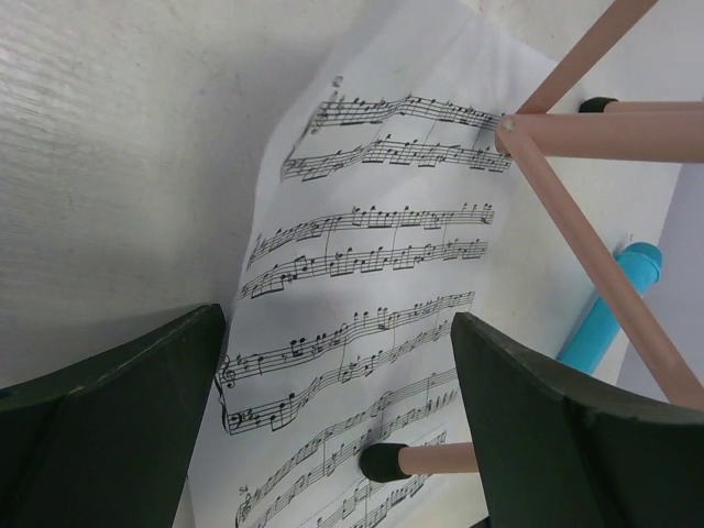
Lining my fingers up with the paper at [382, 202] takes a sideways move of 1.9 cm right.
Moving straight along its axis, the tool tip reaches the level of the paper after 7.0 cm.
To grasp the black joint at [380, 466], the jaws have to slide right.
